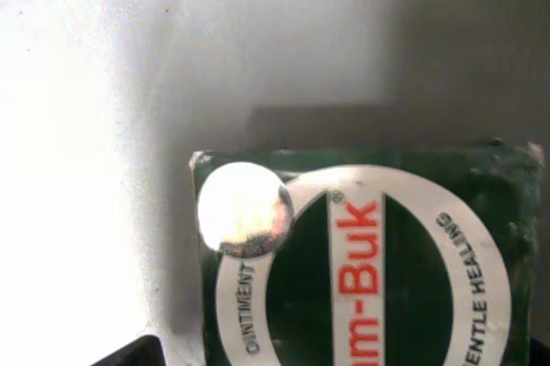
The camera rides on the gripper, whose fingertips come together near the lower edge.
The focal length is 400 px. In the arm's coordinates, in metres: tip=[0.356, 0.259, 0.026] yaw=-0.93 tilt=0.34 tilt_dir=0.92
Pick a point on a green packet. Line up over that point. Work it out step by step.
Green packet: at (368, 243)
Where the gripper would land: (327, 359)
Offset right in the image ≈ 0.010 m
Offset up in the image ≈ 0.031 m
Image right, in the arm's axes = (cos(yaw), sin(yaw)) = (cos(-0.93), sin(-0.93)) = (0.598, -0.802)
Image up, in the arm's axes = (-sin(yaw), cos(yaw)) = (0.802, 0.598)
Move = offset right × image right + offset up × image up = 0.010 × (0.598, -0.802) + 0.031 × (0.802, 0.598) = (0.031, 0.011) m
New position = tip + move = (0.356, 0.259) + (0.031, 0.011) = (0.387, 0.270) m
Distance to move = √(0.031² + 0.011²) = 0.033 m
Lined up before moving (within 0.02 m)? 0.033 ≥ 0.02, so no
